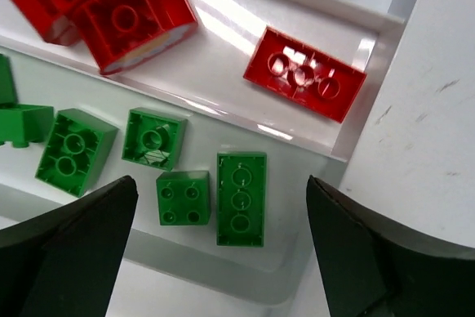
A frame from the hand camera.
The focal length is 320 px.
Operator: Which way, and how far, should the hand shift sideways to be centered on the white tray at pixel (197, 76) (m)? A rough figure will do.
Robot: Left by 0.02 m
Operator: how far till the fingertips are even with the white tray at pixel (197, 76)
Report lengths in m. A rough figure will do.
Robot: 0.09 m
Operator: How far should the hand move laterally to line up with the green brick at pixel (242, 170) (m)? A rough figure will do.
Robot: Right by 0.01 m
